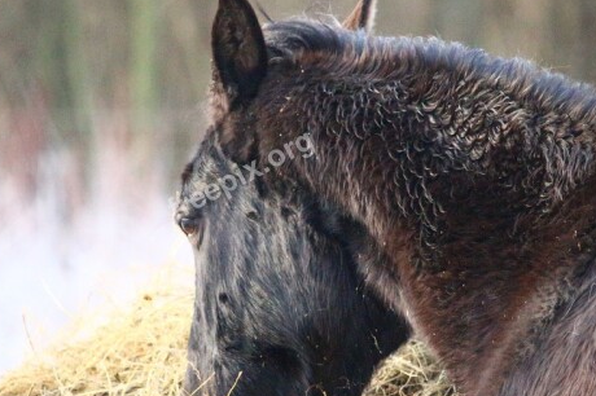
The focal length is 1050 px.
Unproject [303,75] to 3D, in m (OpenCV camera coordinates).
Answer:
(0.01, -0.32, 2.71)

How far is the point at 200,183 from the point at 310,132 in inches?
15.6

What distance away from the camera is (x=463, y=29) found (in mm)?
12145

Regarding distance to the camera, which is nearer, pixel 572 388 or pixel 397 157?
pixel 572 388

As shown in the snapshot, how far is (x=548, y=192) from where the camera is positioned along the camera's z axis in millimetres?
2322

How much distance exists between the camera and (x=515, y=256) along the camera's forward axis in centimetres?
233

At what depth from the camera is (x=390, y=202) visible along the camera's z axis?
2526 mm

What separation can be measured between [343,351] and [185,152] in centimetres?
1093

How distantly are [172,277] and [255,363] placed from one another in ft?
4.34

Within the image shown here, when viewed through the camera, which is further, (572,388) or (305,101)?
(305,101)

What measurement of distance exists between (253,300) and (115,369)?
103cm

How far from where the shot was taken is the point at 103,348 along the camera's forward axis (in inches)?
146

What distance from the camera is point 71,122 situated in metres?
13.0

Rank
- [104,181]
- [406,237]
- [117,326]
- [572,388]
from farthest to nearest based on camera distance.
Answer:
[104,181]
[117,326]
[406,237]
[572,388]

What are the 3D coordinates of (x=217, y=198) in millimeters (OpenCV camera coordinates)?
(-218, 2, 2822)

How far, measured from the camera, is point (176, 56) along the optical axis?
1561cm

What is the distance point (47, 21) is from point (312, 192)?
38.7 ft

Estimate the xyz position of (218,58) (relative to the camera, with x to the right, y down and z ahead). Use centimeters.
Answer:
(-21, -36, 274)

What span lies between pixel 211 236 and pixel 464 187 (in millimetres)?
754

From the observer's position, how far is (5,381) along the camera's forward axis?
11.8 ft

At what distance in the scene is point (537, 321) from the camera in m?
2.19

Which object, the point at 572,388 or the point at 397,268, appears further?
the point at 397,268

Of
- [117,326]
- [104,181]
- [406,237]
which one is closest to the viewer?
[406,237]
